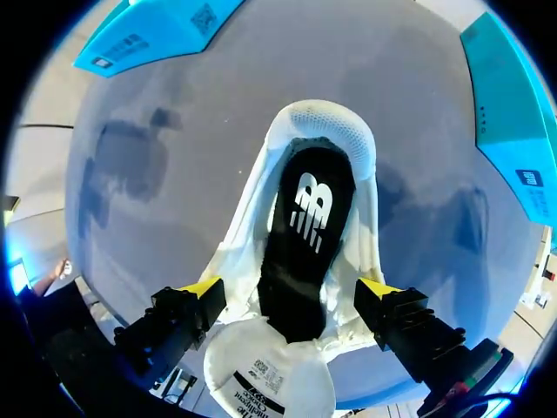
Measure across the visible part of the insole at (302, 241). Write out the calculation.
Physical size ≈ 5.7 cm
Edge pixels: (269, 234), (337, 249)
Size in pixels = sqrt((337 - 269)^2 + (249 - 234)^2) = 70 px
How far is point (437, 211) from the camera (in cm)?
16.8
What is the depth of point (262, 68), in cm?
15.9
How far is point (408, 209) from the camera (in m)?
0.171
